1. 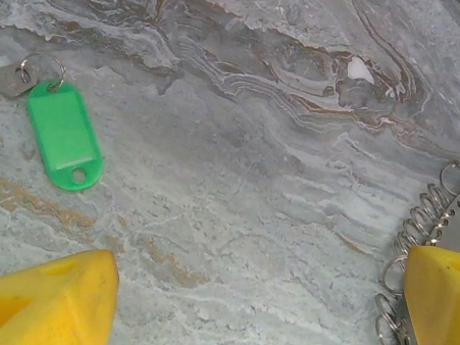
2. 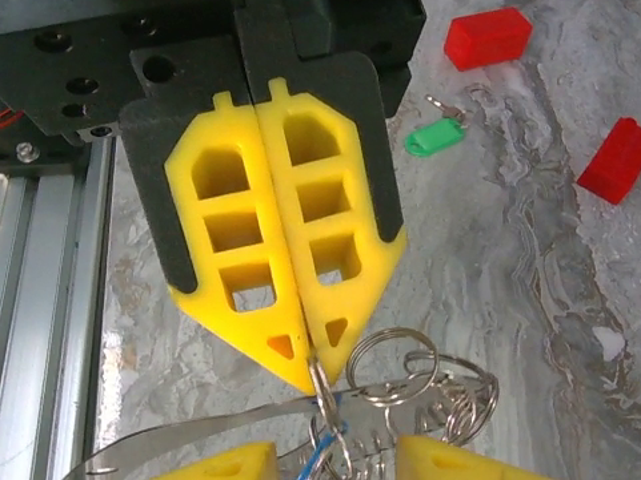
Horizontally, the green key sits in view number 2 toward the right.
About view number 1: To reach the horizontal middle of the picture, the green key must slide right.
